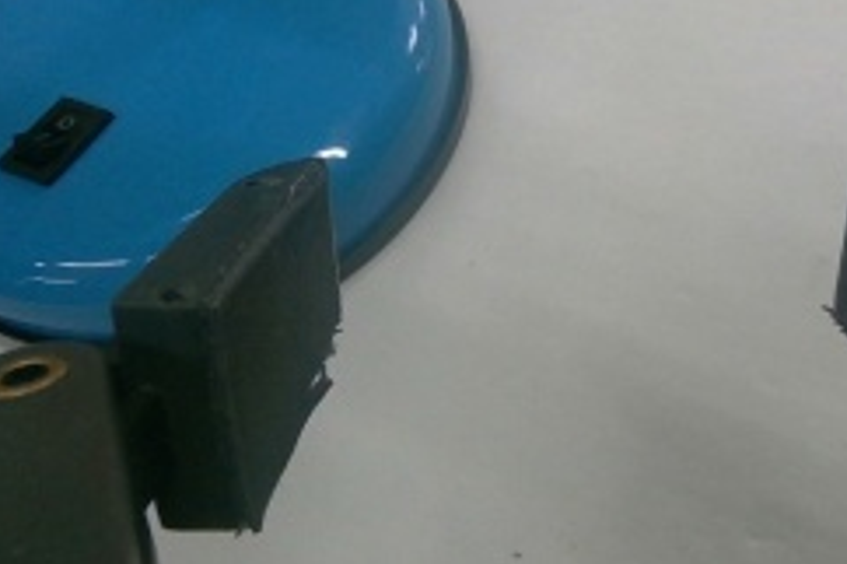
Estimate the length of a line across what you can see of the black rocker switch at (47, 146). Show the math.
Real size ≈ 2.0 cm
Endpoints: (18, 176), (87, 106)
Apparent size = √((87 - 18)² + (176 - 106)²) = 98 px
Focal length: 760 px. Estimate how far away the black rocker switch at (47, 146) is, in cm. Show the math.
Distance from the camera = focal length · real size / apparent size = 760 · 2.0 / 98 = 15.5 cm
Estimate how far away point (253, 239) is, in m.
0.078
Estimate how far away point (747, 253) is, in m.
0.160
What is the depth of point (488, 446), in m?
0.144
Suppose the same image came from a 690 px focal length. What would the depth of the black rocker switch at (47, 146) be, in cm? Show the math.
Distance from the camera = focal length · real size / apparent size = 690 · 2.0 / 98 = 14.1 cm
